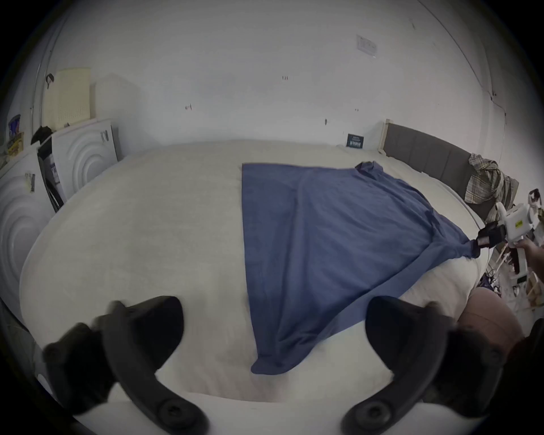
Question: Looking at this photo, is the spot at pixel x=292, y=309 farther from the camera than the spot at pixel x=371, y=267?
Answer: nope

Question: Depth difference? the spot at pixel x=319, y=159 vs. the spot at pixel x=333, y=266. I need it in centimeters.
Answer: 43.8 cm

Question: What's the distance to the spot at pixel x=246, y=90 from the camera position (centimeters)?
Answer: 83.3 cm

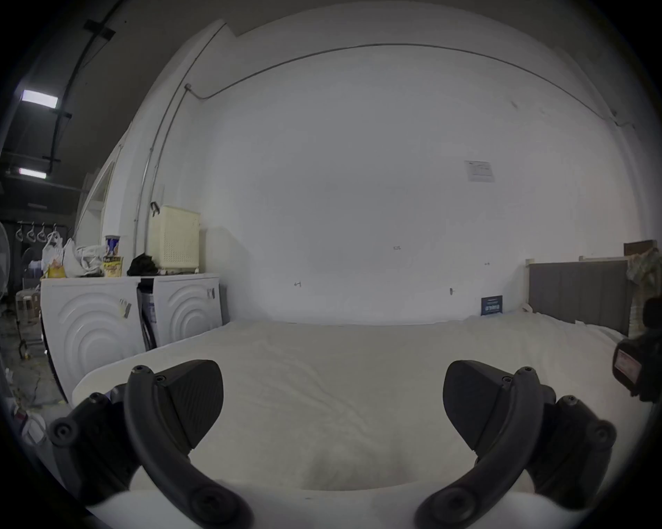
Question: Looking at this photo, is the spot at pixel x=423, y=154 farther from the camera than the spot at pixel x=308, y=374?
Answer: yep

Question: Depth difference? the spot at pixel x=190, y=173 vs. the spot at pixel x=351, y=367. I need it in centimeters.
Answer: 103.1 cm

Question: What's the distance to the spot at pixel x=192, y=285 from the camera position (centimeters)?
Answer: 104.8 cm

